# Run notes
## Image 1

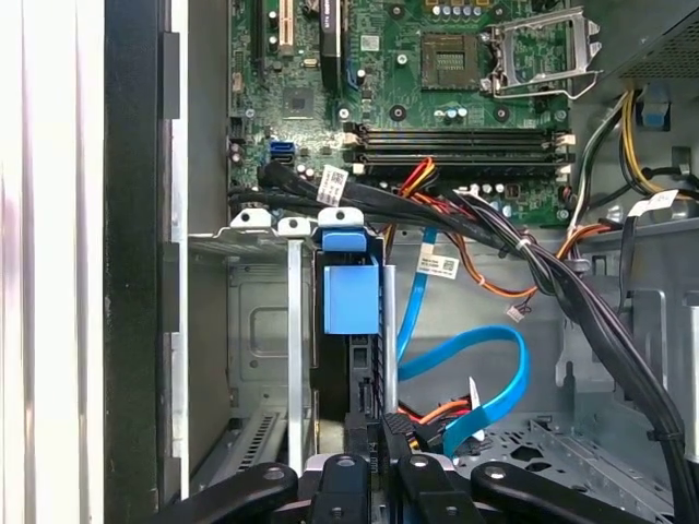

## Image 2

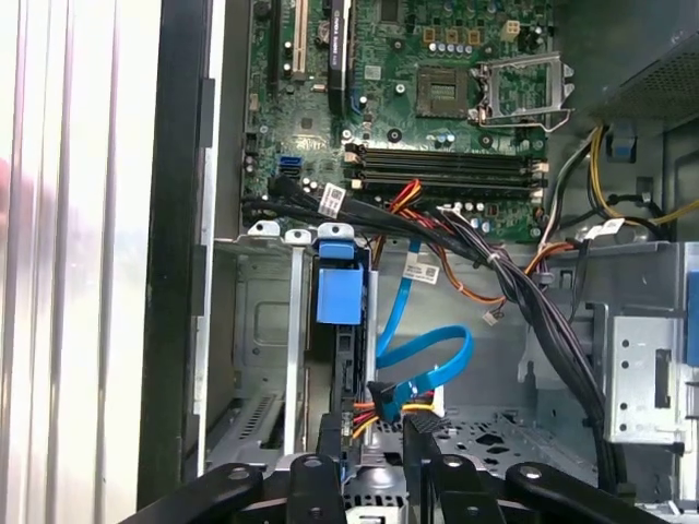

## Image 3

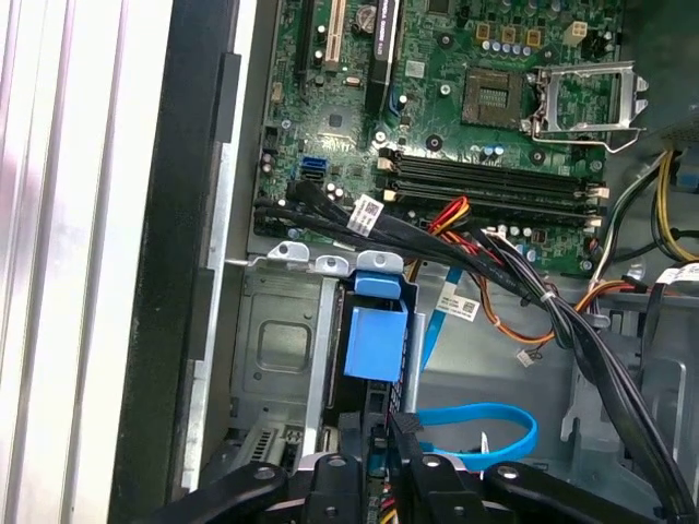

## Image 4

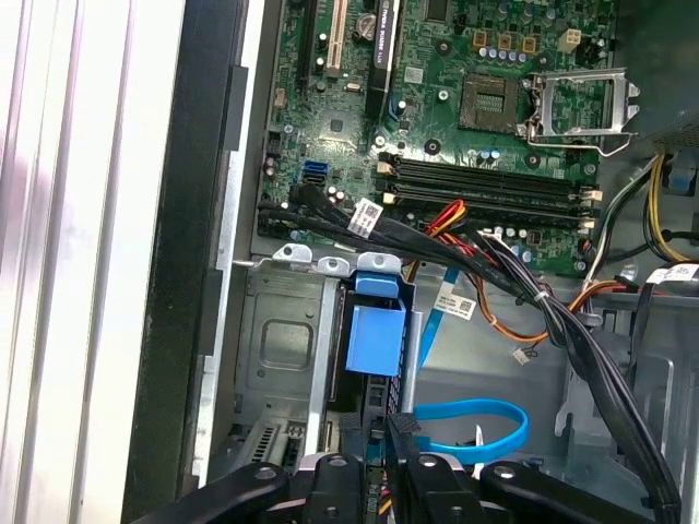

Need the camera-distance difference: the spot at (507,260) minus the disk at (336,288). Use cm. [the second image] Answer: 8.6
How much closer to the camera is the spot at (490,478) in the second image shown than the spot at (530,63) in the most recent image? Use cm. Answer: 20.7
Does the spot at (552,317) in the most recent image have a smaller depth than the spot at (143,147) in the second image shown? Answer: yes
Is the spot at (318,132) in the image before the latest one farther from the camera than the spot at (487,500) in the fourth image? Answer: yes
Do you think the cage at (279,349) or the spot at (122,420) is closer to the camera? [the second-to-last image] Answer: spot at (122,420)
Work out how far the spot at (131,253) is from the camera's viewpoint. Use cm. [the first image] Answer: 14.7
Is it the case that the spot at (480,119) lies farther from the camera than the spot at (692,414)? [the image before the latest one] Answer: yes
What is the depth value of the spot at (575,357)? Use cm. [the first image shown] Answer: 26.8
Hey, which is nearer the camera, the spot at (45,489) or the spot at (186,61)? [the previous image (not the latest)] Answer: spot at (186,61)
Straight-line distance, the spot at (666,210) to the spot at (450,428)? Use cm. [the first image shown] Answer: 16.7
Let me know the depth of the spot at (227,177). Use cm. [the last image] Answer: 16.0
